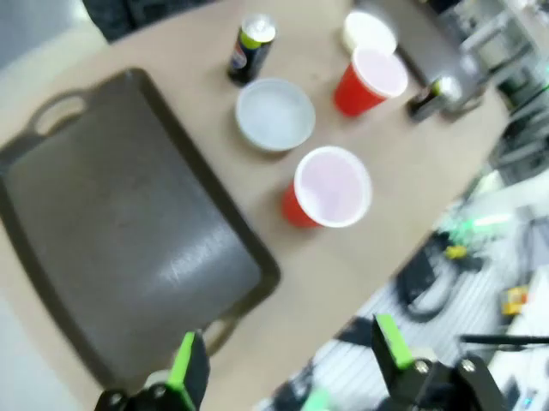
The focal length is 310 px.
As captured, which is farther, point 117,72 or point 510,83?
point 510,83

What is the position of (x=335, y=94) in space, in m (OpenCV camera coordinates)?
(0.107, -0.200, 0.506)

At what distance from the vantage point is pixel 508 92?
5.953 ft

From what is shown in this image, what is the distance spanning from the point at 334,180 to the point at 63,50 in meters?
1.643

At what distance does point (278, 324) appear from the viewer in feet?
1.375

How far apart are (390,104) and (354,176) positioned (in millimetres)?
275

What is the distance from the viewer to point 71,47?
122.9 cm

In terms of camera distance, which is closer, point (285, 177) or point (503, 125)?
point (285, 177)

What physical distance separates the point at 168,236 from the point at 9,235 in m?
0.227

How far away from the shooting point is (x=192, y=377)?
0.352ft

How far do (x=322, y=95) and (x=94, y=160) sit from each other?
1.258 ft

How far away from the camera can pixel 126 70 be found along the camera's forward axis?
15.42 inches

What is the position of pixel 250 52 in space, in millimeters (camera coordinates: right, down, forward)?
(-33, -215, 387)

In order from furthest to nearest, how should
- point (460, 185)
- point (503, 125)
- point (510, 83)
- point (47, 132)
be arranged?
1. point (510, 83)
2. point (503, 125)
3. point (460, 185)
4. point (47, 132)

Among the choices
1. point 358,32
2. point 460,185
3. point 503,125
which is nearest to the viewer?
point 358,32

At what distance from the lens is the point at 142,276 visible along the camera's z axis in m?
0.371

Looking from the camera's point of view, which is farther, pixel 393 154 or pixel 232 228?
pixel 393 154

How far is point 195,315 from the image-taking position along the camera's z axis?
0.384m

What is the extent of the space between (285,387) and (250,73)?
1.764 feet

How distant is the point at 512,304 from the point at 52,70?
2.164 meters

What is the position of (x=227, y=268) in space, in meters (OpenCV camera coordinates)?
(-0.062, 0.078, 0.411)

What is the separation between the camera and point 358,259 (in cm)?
47.9

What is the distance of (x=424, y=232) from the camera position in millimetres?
535
